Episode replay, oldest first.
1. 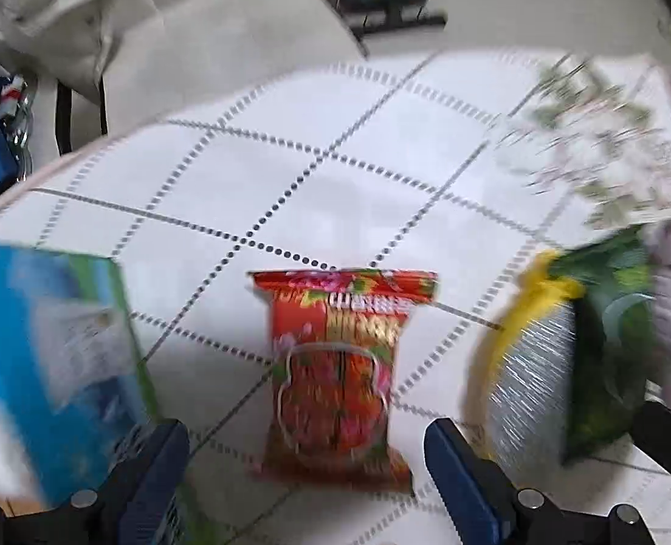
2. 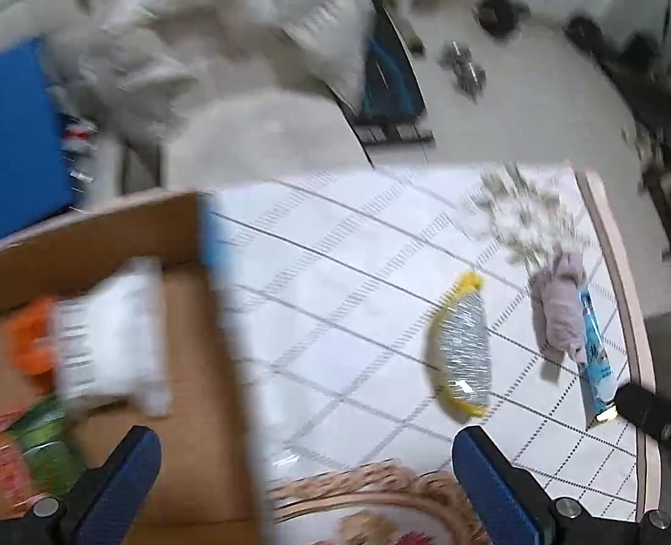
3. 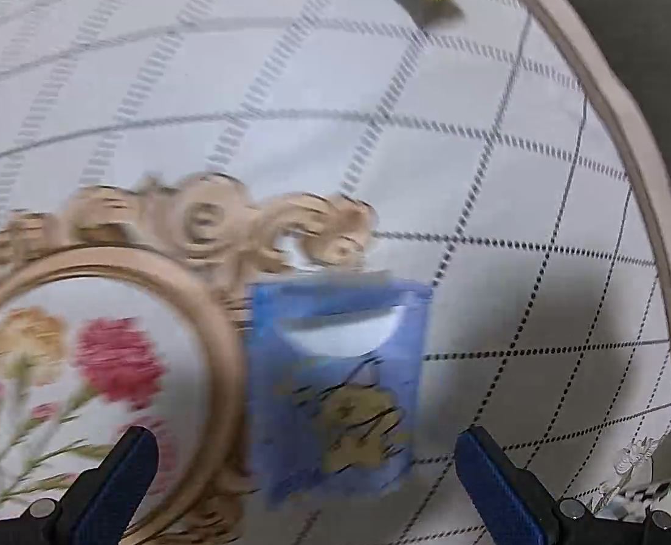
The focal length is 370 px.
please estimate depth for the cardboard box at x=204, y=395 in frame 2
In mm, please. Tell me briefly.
About 289 mm from the camera.
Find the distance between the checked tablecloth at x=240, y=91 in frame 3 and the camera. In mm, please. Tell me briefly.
It's 141 mm away.
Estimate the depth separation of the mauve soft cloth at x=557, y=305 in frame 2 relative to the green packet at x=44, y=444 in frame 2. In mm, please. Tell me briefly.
My estimate is 106 mm.
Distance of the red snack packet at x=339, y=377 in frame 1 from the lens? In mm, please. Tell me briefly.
Somewhere near 152 mm.
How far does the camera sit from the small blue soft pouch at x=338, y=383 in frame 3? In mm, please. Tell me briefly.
It's roughly 142 mm from the lens.
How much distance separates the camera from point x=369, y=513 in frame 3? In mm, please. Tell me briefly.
It's 150 mm away.
